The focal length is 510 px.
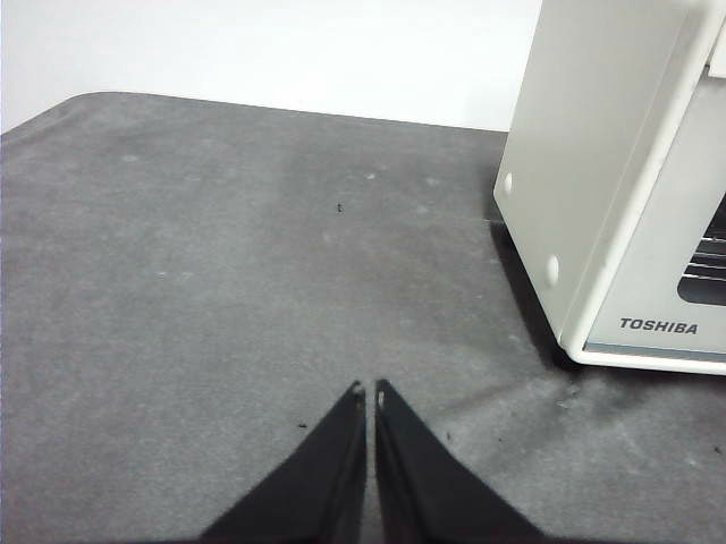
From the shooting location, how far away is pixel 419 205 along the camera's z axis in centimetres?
47.9

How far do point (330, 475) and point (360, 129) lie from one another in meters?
0.603

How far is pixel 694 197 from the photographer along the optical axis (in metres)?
0.226

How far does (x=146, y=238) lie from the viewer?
38.4cm

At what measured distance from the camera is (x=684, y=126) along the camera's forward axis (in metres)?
0.208

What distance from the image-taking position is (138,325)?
11.97 inches

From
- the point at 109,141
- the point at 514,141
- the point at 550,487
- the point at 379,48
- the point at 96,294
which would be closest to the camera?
the point at 550,487

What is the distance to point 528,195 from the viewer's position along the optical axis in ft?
1.161

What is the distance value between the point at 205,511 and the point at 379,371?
0.381 ft

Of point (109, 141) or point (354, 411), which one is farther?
point (109, 141)

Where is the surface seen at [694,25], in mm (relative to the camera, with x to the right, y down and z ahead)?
(119, -91, 189)

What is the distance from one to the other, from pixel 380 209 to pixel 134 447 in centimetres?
29.2

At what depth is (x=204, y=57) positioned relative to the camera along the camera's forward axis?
0.642 metres

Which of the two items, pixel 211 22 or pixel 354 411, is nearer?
pixel 354 411

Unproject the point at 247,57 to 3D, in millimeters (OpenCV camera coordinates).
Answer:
(-154, -268, 642)

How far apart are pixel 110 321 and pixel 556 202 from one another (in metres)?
0.272

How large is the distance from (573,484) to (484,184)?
353 mm

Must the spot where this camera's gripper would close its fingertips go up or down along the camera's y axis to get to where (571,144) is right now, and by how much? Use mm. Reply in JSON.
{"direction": "up", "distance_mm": 101}

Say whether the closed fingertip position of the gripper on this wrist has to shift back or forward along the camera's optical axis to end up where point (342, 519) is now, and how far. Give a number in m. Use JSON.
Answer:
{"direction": "back", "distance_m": 0.042}

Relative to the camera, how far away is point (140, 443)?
23.8 centimetres

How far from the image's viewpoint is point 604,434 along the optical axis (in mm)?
271

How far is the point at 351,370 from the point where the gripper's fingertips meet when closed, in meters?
0.171

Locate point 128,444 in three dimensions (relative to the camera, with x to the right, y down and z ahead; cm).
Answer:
(-11.1, 7.9, 23.8)

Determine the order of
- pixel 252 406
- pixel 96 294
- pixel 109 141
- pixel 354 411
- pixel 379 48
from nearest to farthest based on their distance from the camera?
pixel 354 411 < pixel 252 406 < pixel 96 294 < pixel 109 141 < pixel 379 48

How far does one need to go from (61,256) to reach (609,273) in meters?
0.344

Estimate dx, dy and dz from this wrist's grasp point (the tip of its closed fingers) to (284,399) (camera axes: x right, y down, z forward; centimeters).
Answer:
(-4.7, 3.7, 14.6)

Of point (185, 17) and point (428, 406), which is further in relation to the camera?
point (185, 17)
